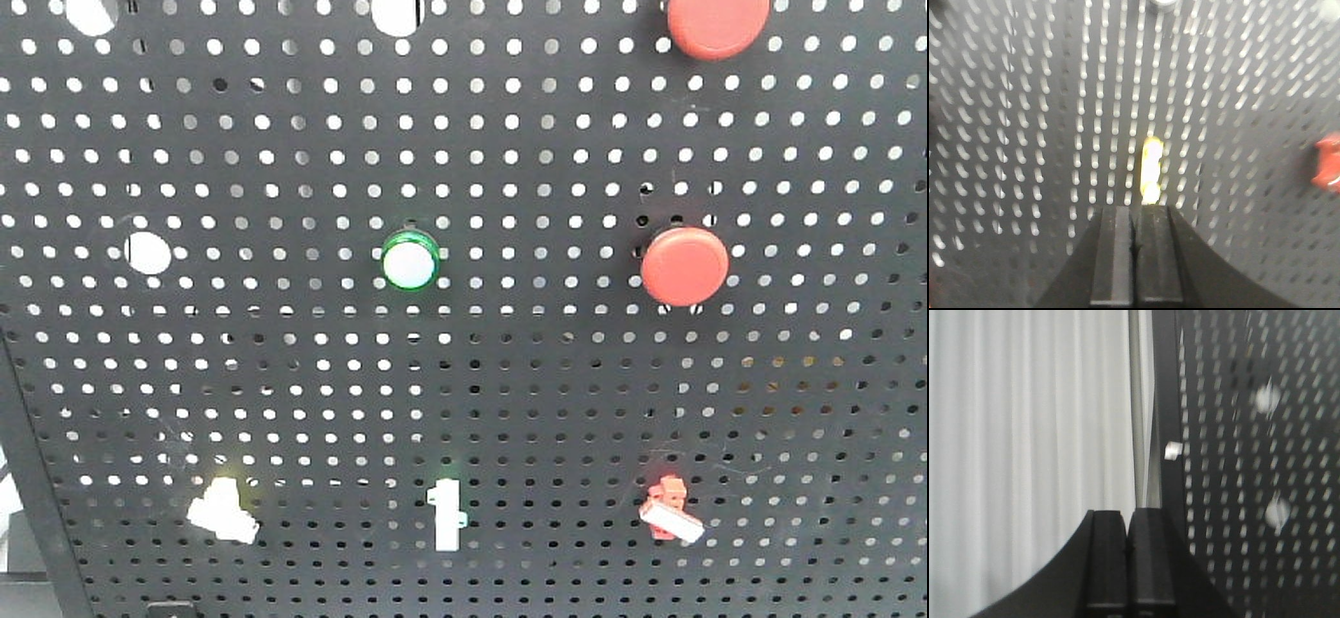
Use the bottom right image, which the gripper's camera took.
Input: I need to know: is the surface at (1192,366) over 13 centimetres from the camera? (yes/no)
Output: yes
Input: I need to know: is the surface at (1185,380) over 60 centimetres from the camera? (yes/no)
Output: no
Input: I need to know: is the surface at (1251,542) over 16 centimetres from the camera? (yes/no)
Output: yes
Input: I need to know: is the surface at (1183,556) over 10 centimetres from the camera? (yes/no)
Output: no
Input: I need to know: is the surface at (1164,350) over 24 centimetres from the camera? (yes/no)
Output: yes
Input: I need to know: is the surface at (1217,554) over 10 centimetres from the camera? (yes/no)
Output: yes
